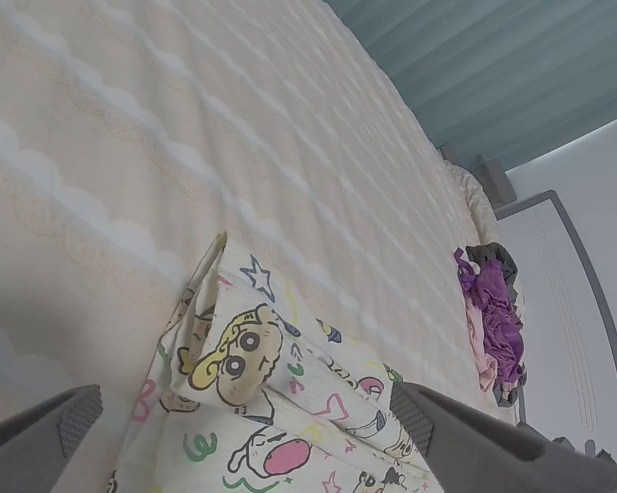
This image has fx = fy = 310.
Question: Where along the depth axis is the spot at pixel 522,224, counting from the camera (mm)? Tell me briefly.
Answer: Estimated at 1529 mm.

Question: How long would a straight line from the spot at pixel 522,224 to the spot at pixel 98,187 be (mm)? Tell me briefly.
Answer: ~1883 mm

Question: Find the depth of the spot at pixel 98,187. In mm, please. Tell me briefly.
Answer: About 132 mm from the camera.

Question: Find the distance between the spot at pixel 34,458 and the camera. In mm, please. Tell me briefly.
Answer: Looks like 44 mm.

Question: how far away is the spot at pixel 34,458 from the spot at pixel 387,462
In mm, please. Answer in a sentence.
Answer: The distance is about 240 mm.

